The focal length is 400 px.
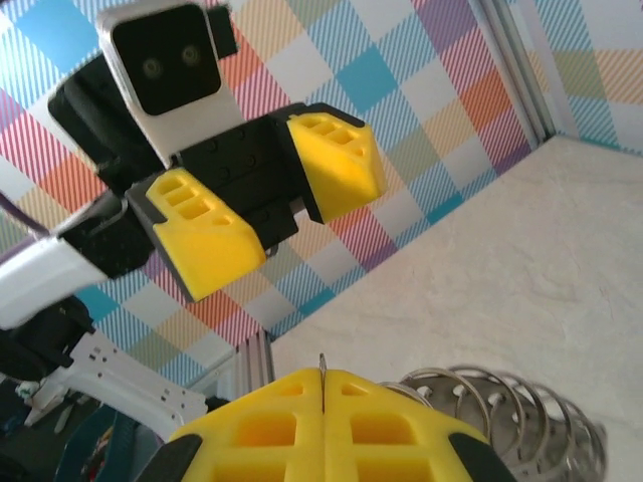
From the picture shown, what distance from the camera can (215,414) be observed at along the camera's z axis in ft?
0.231

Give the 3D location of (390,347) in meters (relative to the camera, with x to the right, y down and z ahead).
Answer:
(0.118, 0.169, 0.630)

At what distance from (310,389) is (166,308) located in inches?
32.20

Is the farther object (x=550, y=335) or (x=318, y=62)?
(x=318, y=62)

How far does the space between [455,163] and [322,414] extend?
32.19 inches

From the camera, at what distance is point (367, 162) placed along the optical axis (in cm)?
15.7

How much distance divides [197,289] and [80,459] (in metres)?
1.027

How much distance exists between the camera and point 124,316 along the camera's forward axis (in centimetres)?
81.6

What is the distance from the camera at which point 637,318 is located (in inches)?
17.35

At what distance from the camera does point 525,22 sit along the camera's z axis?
2.160 feet

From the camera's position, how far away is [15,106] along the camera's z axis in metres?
0.624

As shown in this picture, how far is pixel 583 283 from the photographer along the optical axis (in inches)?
20.03

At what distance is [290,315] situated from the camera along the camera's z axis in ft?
2.939

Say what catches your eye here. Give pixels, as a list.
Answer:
- keyring (502, 403)

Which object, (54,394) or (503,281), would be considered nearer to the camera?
(503,281)

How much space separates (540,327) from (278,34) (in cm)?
59.1

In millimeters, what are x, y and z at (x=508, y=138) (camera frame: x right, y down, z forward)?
(397, -215, 810)

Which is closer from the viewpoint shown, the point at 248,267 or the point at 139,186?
the point at 248,267
